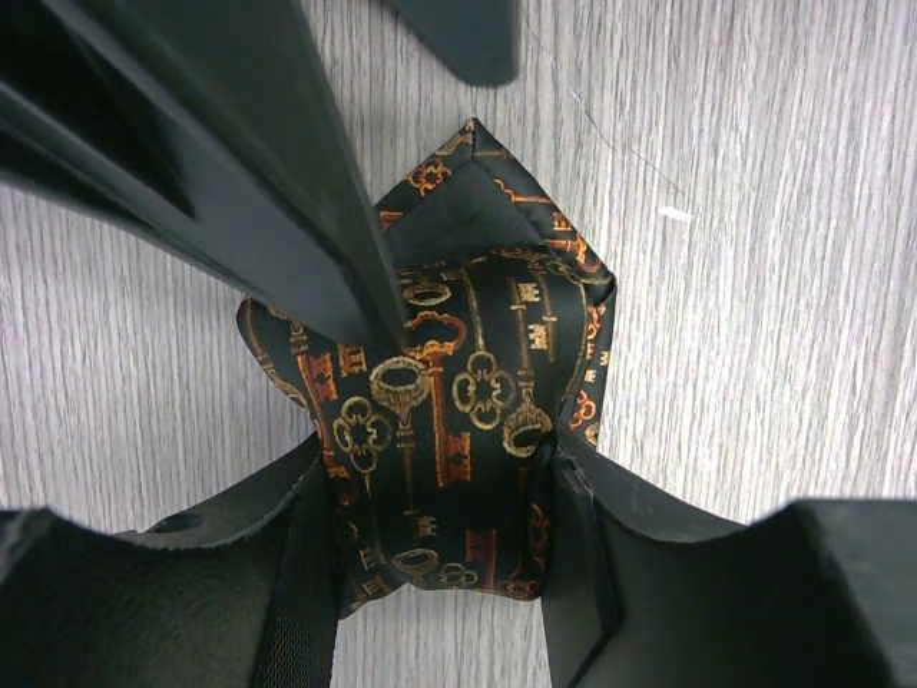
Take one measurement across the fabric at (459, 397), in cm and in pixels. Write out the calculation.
Actual span ≈ 10.0 cm
Endpoints: (388, 193), (530, 598)
Span in the image = √((530 - 388)² + (598 - 193)²) = 429 px
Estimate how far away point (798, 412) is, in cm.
15.3
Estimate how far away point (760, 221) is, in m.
0.14
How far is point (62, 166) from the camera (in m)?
0.07
